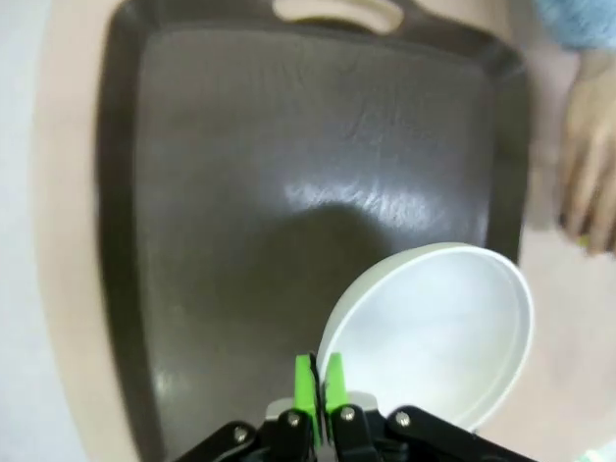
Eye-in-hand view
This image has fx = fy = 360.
Need depth of the bowl at pixel [439, 332] from the camera. Use cm.

15.6

What's the z-distance of the spot at [38, 338] from the camera (cm)?

20.9

How far from the bowl at pixel [439, 332] is the spot at [273, 279] (cm)?

11.3

